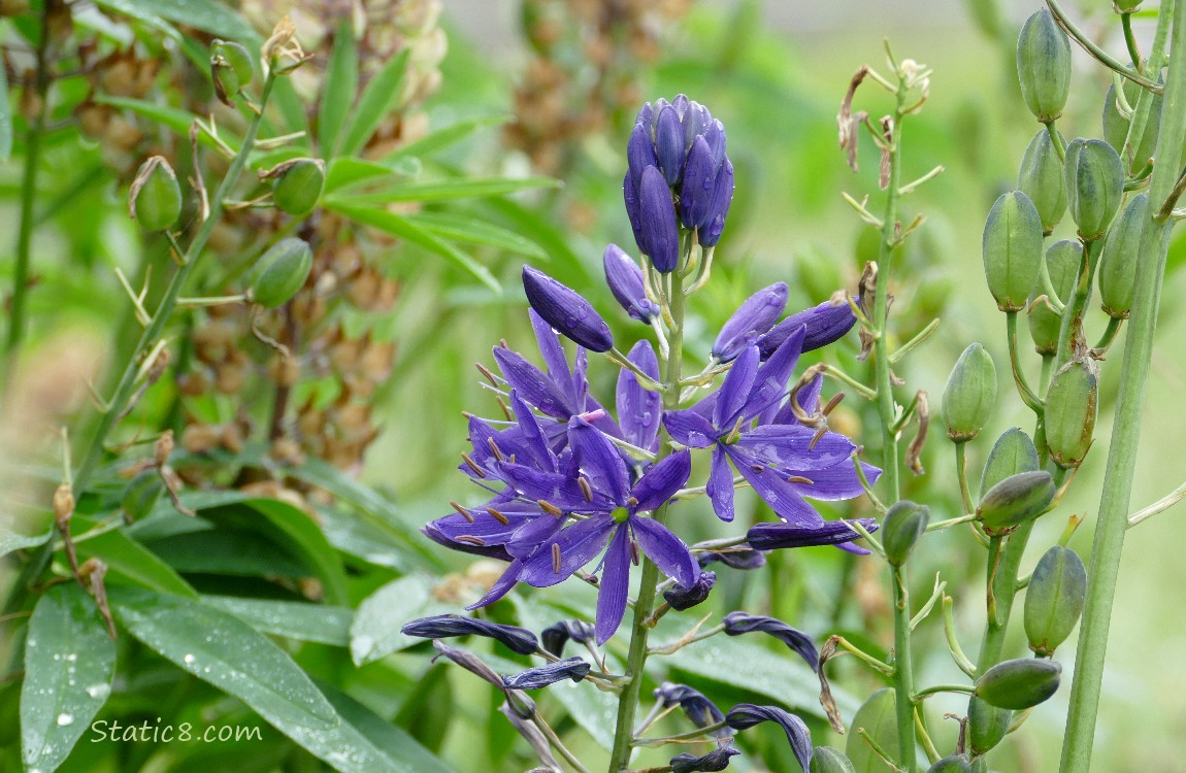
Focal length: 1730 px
Q1. I'm curious how long the cluster of purple buds is. No need to be exact.
A1. Around 3 centimeters.

Q2. Width across the cluster of purple buds, please. No need to be exact.
A2. Around 2 centimeters.

Q3. how long is the thing, the green seed pod at <1122, 258>
No need to be exact.
A3. Around 2 centimeters.

